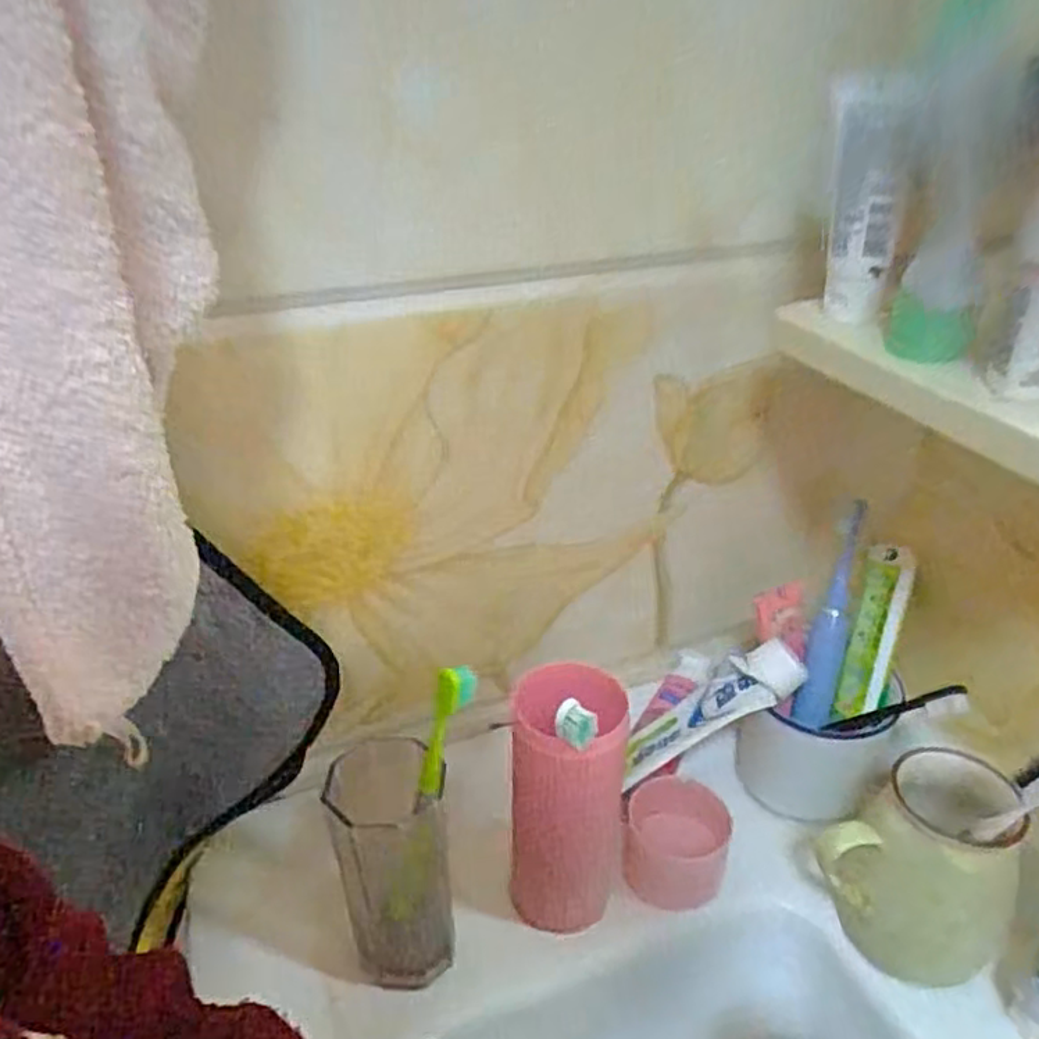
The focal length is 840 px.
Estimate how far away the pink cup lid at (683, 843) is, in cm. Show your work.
Opposite edges: (675, 774), (675, 911)
True span ≈ 8.5 cm
Apparent span = 911 - 774 = 137 px
Distance = focal length * true span / apparent span = 840 * 8.5 / 137 = 52.1 cm
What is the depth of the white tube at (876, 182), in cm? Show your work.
Opposite edges: (875, 72), (865, 322)
True span ≈ 12.2 cm
Apparent span = sqrt((875 - 865)^2 + (322 - 72)^2) = 250 px
Distance = focal length * true span / apparent span = 840 * 12.2 / 250 = 41.0 cm
